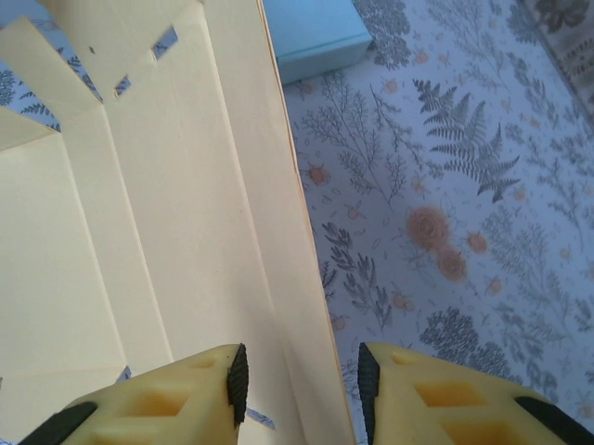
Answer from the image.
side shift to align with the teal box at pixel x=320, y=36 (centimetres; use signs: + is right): 2.0
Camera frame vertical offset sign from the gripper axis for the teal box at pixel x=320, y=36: up
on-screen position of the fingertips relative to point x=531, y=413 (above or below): above
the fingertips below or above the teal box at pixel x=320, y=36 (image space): below
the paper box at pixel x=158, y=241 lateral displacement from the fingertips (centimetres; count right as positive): -6.7
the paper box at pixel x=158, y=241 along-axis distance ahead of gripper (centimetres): 8.0
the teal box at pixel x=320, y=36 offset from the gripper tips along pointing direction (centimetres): 29.4
